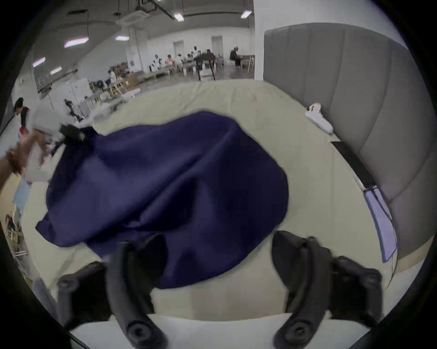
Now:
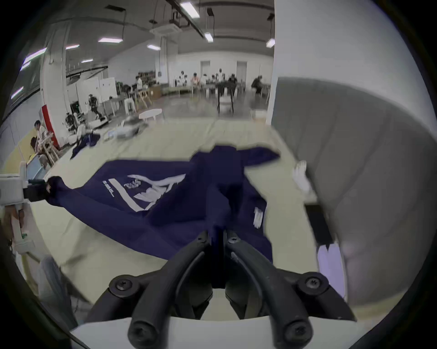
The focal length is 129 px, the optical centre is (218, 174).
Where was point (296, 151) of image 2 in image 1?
[302, 99]
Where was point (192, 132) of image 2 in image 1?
[178, 93]
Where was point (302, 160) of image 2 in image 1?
[314, 103]
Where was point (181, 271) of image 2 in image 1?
on the gripper
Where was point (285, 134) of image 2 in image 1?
[284, 84]
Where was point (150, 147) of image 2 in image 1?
[131, 115]
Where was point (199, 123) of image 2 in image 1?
[184, 87]
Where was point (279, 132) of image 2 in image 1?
[275, 84]
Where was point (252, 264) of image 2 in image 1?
on the gripper
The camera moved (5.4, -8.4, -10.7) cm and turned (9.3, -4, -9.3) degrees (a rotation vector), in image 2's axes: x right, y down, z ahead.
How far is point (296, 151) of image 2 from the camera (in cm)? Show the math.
Same point in image 1: (302, 99)
Lens distortion: too large to triangulate
Depth by eye: about 50.7 cm
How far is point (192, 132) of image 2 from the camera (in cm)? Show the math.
Same point in image 1: (178, 93)
Lens distortion: too large to triangulate
Depth by eye: about 70.9 cm
